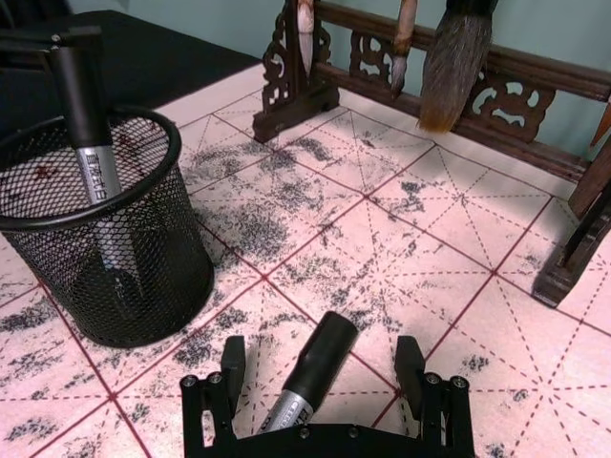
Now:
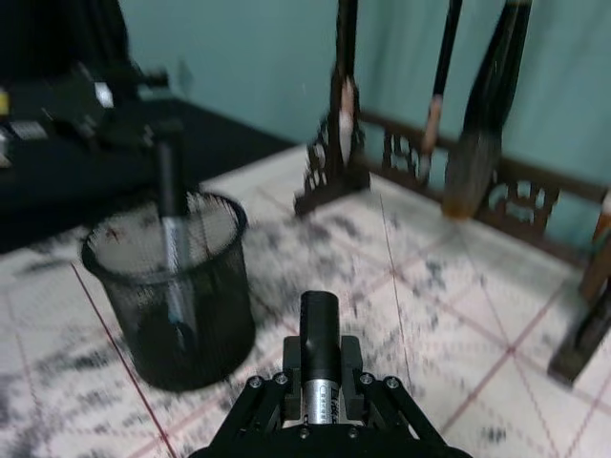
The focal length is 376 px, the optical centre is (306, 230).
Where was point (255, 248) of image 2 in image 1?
[210, 179]
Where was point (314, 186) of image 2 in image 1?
[273, 101]
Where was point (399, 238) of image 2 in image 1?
[372, 158]
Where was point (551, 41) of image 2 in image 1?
out of view
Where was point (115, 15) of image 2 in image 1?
out of view
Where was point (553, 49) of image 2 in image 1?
out of view
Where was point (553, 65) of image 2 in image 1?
out of view
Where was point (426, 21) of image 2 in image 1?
out of view
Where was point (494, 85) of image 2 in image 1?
out of view
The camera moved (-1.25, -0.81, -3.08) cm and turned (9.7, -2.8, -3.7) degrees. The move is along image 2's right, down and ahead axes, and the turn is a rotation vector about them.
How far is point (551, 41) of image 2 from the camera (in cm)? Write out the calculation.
In image 1: out of view, so can't triangulate
Estimated depth ≈ 29.2 cm
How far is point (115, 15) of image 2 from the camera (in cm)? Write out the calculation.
In image 1: out of view, so can't triangulate
Estimated depth ≈ 69.0 cm
